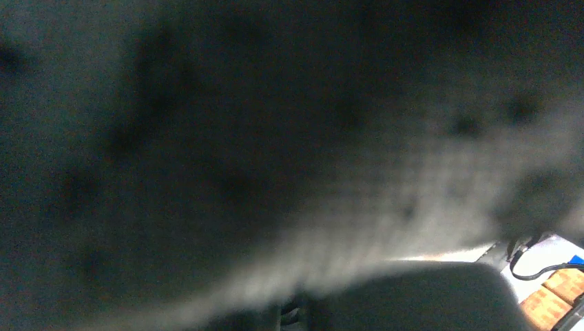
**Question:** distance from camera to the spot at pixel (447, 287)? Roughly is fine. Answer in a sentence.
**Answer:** In camera coordinates, the spot at pixel (447, 287) has a depth of 0.03 m.

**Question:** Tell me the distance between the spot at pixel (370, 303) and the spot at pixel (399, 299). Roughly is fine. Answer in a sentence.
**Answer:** The distance from the spot at pixel (370, 303) to the spot at pixel (399, 299) is 0.01 m.

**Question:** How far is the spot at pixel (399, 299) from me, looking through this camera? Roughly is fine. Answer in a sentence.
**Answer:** In camera coordinates, the spot at pixel (399, 299) has a depth of 0.03 m.

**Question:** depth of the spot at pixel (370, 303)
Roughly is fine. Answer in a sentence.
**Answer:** Seen from the camera, the spot at pixel (370, 303) lies at a depth of 0.04 m.

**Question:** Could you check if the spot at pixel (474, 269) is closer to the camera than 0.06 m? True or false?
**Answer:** True

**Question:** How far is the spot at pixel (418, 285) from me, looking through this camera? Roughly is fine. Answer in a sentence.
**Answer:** From the viewpoint of this photo, the spot at pixel (418, 285) is 0.03 m away.

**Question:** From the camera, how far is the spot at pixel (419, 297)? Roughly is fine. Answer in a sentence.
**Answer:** The camera depth at the spot at pixel (419, 297) is 0.03 m.

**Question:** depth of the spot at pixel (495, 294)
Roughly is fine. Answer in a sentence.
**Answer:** From the lens, the spot at pixel (495, 294) is about 0.03 m away.

